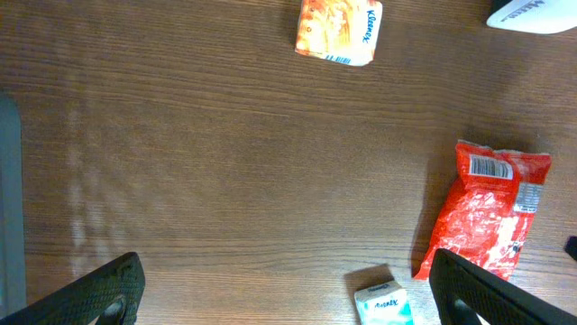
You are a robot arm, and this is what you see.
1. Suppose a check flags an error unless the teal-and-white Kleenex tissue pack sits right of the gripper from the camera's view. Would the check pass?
yes
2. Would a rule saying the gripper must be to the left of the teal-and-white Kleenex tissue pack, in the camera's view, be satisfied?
yes
